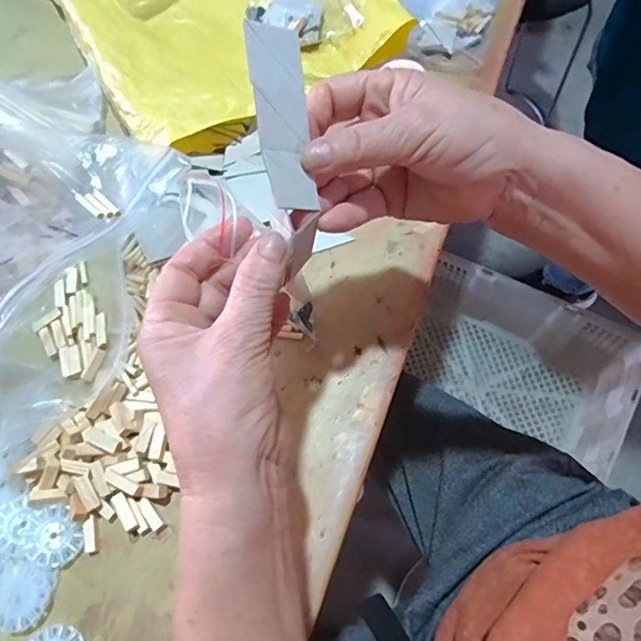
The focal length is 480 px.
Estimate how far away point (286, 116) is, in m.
0.235
